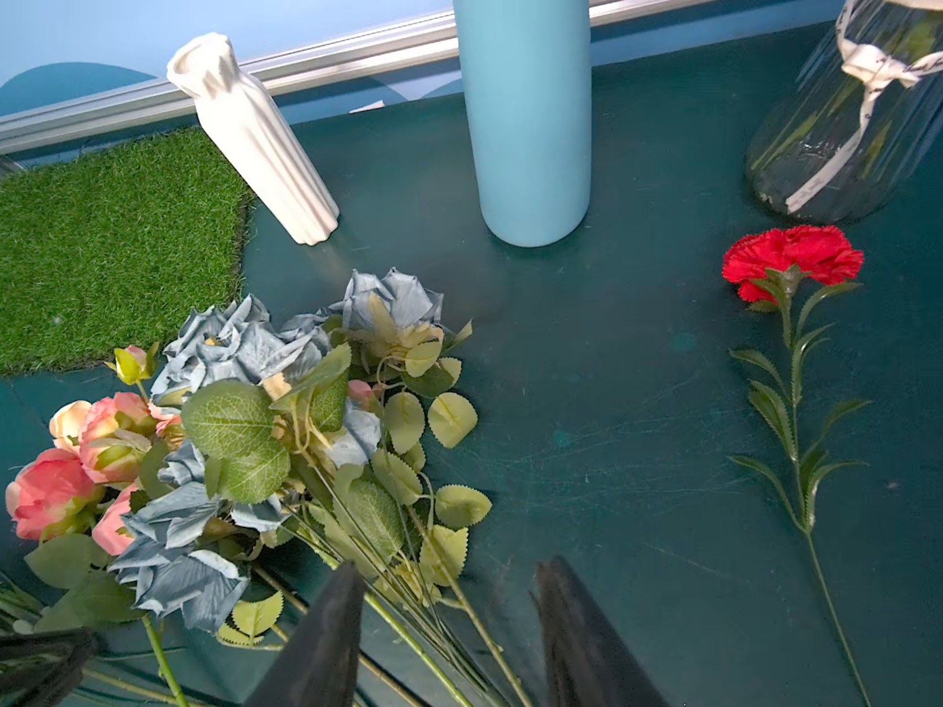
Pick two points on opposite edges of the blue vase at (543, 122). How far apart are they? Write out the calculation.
Physical span ≈ 8.9 cm
Edge pixels: (468, 124), (592, 122)
Apparent span = √((592 − 468)² + (124 − 122)²) = 124 px
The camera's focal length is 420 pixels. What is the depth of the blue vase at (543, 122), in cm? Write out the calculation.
Distance from the camera = focal length × physical span / apparent span = 420 × 8.9 / 124 = 30.1 cm
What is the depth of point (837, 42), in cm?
24.2
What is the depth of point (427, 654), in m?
0.279
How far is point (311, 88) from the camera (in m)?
0.520
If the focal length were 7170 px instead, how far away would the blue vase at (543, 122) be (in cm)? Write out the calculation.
Distance from the camera = focal length × physical span / apparent span = 7170 × 8.9 / 124 = 514.6 cm
